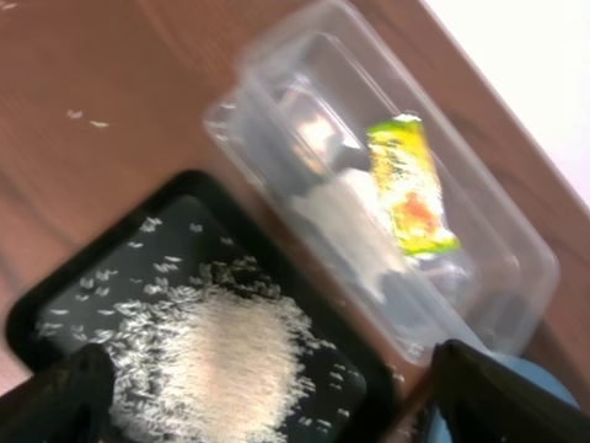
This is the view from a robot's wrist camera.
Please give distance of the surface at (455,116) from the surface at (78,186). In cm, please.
approximately 44.9 centimeters
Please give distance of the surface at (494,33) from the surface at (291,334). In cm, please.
approximately 46.7 centimeters
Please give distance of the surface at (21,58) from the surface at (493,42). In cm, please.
approximately 54.8 centimeters
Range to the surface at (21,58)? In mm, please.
approximately 323 millimeters
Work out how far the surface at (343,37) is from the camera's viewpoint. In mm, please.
approximately 362 millimeters
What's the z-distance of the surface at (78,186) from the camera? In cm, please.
approximately 31.8 centimeters
